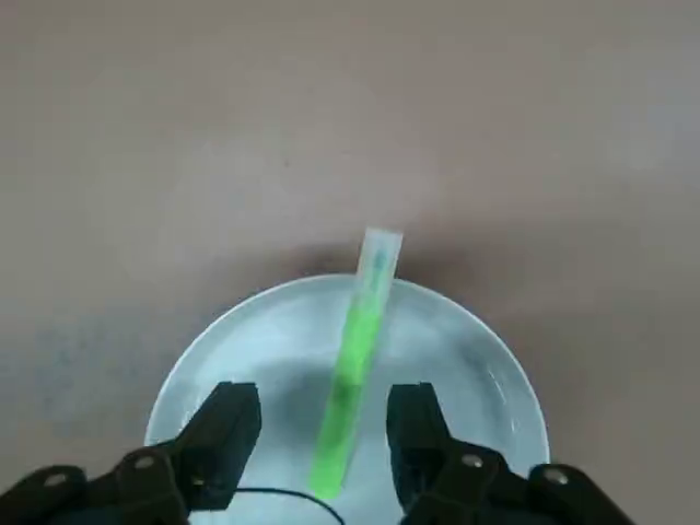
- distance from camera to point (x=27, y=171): 7.8 inches
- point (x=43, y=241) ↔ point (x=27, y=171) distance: 1.3 inches
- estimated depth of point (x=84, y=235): 7.9 inches
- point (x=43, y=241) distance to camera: 7.9 inches
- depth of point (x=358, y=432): 8.0 inches
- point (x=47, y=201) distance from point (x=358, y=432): 7.3 inches
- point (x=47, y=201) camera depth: 7.8 inches
